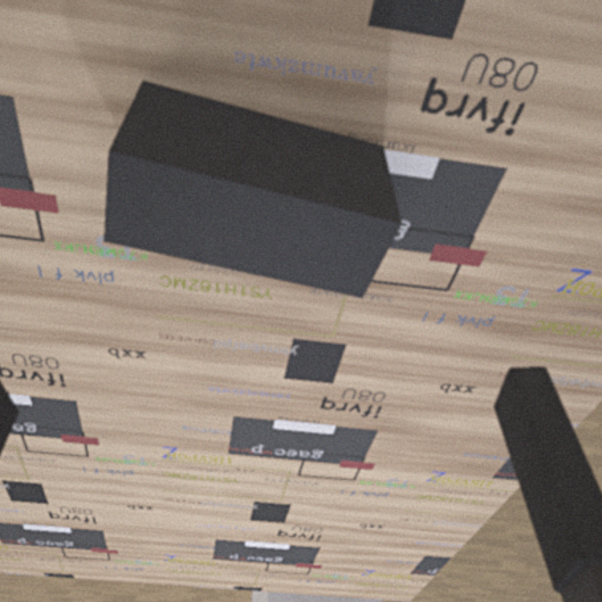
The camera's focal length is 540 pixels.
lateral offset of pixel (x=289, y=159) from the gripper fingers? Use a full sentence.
The left/right displacement of pixel (x=289, y=159) relative to the tool tip is 0.8 cm right.
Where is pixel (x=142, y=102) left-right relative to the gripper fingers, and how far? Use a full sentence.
Centering the tool tip on pixel (x=142, y=102) calls for a sideways translation of 3.4 cm left.
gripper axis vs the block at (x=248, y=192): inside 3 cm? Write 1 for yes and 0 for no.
1
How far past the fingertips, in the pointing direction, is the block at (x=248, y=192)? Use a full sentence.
In the pointing direction, the distance still to close between the jaws and the block at (x=248, y=192) is 5.1 cm.
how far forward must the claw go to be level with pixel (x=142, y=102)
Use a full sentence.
For the fingertips to be even with pixel (x=142, y=102), the arm must advance 8.1 cm.
